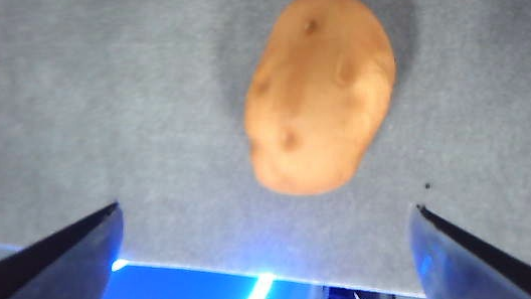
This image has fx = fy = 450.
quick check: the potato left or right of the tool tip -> right
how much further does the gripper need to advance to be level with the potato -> 6.2 cm
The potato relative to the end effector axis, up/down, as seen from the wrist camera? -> up: 1.9 cm
